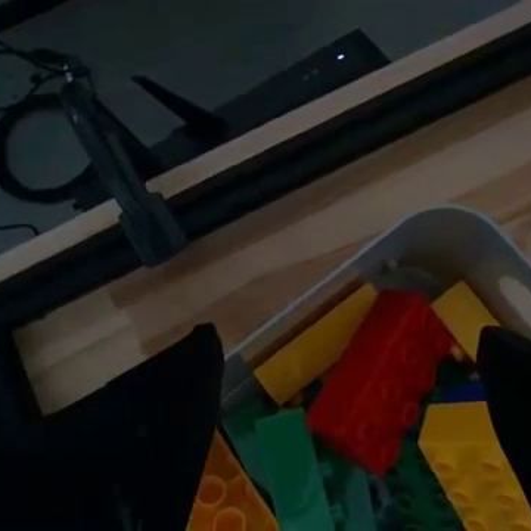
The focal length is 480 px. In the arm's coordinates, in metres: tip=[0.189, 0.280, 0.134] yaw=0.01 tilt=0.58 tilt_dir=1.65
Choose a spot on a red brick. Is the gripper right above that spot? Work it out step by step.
Red brick: at (384, 378)
Where the gripper would land: (350, 364)
Gap right in the image: about 0.012 m
Gap up in the image: about -0.005 m
Image right, in the arm's axes = (cos(yaw), sin(yaw)) = (cos(0.01), sin(0.01)) = (1.000, 0.010)
Image up, in the arm's axes = (-sin(yaw), cos(yaw)) = (-0.010, 1.000)
Move = gap right * image right + gap up * image up = 0.012 * (1.000, 0.010) + (-0.005) * (-0.010, 1.000) = (0.012, -0.005) m
Goal = tip + move = (0.189, 0.280) + (0.012, -0.005) = (0.201, 0.275) m
Distance to move = sqrt(0.012^2 + (-0.005)^2) = 0.013 m
Lined up (within 0.02 m)? 0.013 < 0.02, so yes
